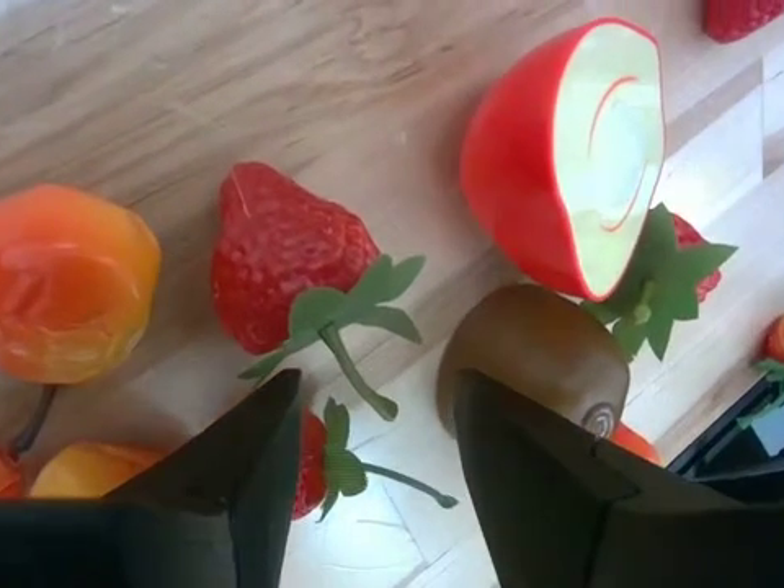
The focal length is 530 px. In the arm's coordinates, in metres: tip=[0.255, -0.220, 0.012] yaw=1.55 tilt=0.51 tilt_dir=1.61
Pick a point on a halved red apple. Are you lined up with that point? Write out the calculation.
Halved red apple: at (564, 149)
Going straight down, the gripper lands at: (343, 359)
Error right in the image ≈ 0.024 m
Error up in the image ≈ 0.049 m
Image right, in the arm's axes = (cos(yaw), sin(yaw)) = (cos(1.55), sin(1.55)) = (0.021, 1.000)
Image up, in the arm's axes = (-sin(yaw), cos(yaw)) = (-1.000, 0.021)
Move = error right × image right + error up × image up = 0.024 × (0.021, 1.000) + 0.049 × (-1.000, 0.021) = (-0.048, 0.025) m
New position = tip + move = (0.255, -0.220) + (-0.048, 0.025) = (0.207, -0.195) m
Distance to move = √((-0.048)² + 0.025²) = 0.054 m
Lined up (within 0.02 m)? 0.054 ≥ 0.02, so no
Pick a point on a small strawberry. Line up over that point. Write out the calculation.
Small strawberry: at (316, 466)
Going straight down, the gripper lands at: (343, 359)
Error right in the image ≈ -0.017 m
Error up in the image ≈ -0.012 m
Image right, in the arm's axes = (cos(yaw), sin(yaw)) = (cos(1.55), sin(1.55)) = (0.021, 1.000)
Image up, in the arm's axes = (-sin(yaw), cos(yaw)) = (-1.000, 0.021)
Move = error right × image right + error up × image up = -0.017 × (0.021, 1.000) + (-0.012) × (-1.000, 0.021) = (0.012, -0.017) m
New position = tip + move = (0.255, -0.220) + (0.012, -0.017) = (0.267, -0.237) m
Distance to move = √(0.012² + (-0.017)²) = 0.021 m
Lined up before the move (within 0.02 m)? 0.021 ≥ 0.02, so no
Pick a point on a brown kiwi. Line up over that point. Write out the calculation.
Brown kiwi: at (531, 351)
Going straight down, the gripper lands at: (343, 359)
Error right in the image ≈ 0.040 m
Error up in the image ≈ 0.001 m
Image right, in the arm's axes = (cos(yaw), sin(yaw)) = (cos(1.55), sin(1.55)) = (0.021, 1.000)
Image up, in the arm's axes = (-sin(yaw), cos(yaw)) = (-1.000, 0.021)
Move = error right × image right + error up × image up = 0.040 × (0.021, 1.000) + 0.001 × (-1.000, 0.021) = (0.000, 0.040) m
New position = tip + move = (0.255, -0.220) + (0.000, 0.040) = (0.255, -0.180) m
Distance to move = √(0.000² + 0.040²) = 0.040 m
Lined up before the move (within 0.02 m)? 0.040 ≥ 0.02, so no
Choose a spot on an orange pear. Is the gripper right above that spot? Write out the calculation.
Orange pear: at (35, 276)
Going straight down, the gripper lands at: (343, 359)
Error right in the image ≈ -0.059 m
Error up in the image ≈ 0.035 m
Image right, in the arm's axes = (cos(yaw), sin(yaw)) = (cos(1.55), sin(1.55)) = (0.021, 1.000)
Image up, in the arm's axes = (-sin(yaw), cos(yaw)) = (-1.000, 0.021)
Move = error right × image right + error up × image up = -0.059 × (0.021, 1.000) + 0.035 × (-1.000, 0.021) = (-0.036, -0.058) m
New position = tip + move = (0.255, -0.220) + (-0.036, -0.058) = (0.219, -0.278) m
Distance to move = √((-0.036)² + (-0.058)²) = 0.068 m
Lined up (within 0.02 m)? 0.068 ≥ 0.02, so no
